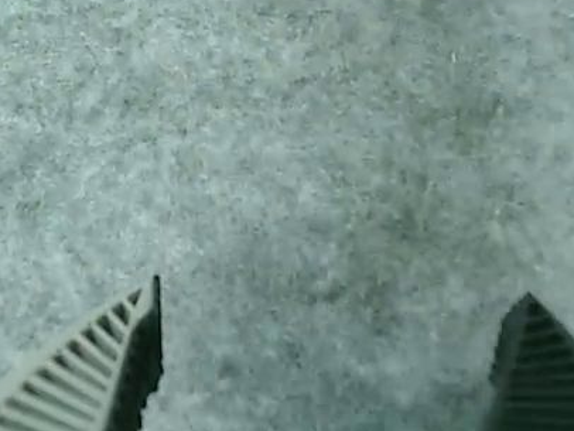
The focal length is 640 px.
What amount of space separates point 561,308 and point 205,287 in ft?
0.272

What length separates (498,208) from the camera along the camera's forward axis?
159 mm

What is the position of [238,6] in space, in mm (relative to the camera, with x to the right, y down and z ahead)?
(-12, -52, 158)

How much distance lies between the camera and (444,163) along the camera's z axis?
0.158m

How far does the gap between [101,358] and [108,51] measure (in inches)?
3.34

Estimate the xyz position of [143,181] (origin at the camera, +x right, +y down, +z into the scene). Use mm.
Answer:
(-34, -8, 150)

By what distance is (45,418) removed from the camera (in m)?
0.087

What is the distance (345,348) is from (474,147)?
0.187ft

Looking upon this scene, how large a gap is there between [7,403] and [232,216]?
7.3 cm

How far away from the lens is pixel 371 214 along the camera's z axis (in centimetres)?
15.5

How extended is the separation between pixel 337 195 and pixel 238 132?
0.092 ft

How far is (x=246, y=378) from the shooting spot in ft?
0.480

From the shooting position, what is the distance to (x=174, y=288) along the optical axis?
5.80 inches

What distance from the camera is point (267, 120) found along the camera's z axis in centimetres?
15.5

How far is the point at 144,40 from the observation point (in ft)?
0.509

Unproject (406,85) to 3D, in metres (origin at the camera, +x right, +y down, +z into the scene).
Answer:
(0.029, -0.032, 0.160)

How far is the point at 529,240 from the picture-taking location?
0.522 feet

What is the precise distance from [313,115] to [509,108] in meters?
0.048
